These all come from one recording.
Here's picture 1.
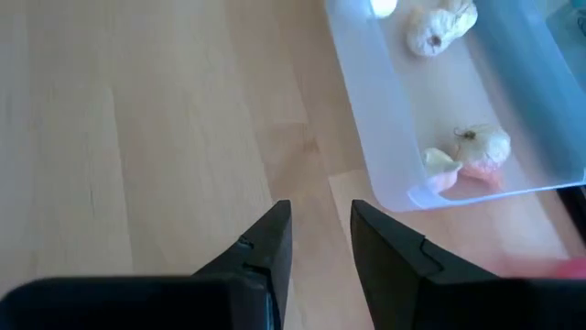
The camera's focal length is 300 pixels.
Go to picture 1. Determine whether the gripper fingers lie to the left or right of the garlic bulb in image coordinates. left
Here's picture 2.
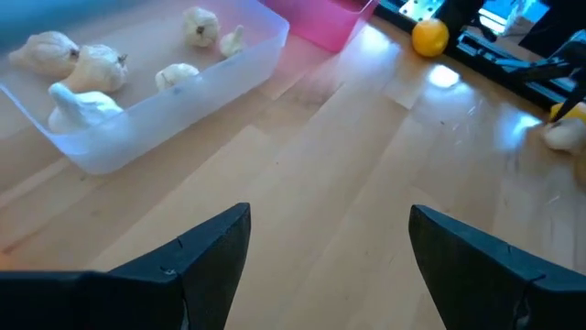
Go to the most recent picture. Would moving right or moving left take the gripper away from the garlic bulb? right
